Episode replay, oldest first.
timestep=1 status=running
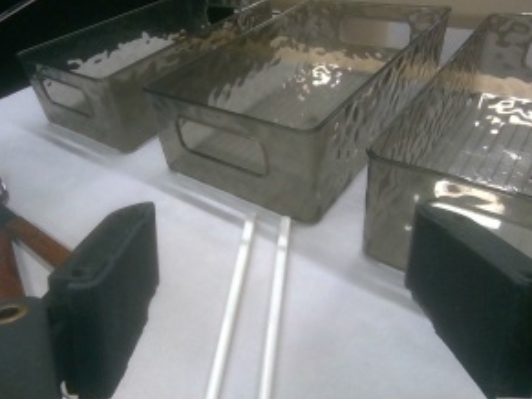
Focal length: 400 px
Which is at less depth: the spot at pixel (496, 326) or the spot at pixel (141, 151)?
The spot at pixel (496, 326)
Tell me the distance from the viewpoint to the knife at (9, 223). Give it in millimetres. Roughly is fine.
About 293 mm
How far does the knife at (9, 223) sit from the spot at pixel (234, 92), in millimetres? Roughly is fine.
About 231 mm
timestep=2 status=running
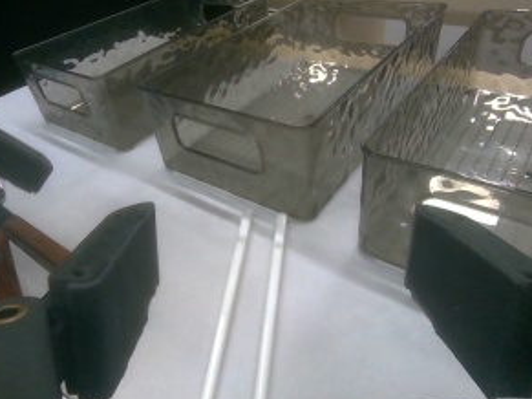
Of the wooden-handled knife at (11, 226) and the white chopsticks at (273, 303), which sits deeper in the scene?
The wooden-handled knife
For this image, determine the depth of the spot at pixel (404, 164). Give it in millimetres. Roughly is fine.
About 198 mm
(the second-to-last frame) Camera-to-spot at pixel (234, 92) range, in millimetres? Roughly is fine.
About 395 mm
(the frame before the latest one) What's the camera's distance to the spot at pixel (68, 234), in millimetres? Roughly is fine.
About 294 mm
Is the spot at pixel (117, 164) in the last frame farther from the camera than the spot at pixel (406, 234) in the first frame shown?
Yes
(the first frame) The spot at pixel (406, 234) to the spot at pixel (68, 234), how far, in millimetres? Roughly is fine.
About 238 mm
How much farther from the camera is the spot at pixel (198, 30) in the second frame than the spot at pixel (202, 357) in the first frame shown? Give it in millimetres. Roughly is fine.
192 mm
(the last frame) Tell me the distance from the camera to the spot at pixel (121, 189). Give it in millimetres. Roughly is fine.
About 331 mm
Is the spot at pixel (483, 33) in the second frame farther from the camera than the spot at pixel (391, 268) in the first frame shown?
Yes
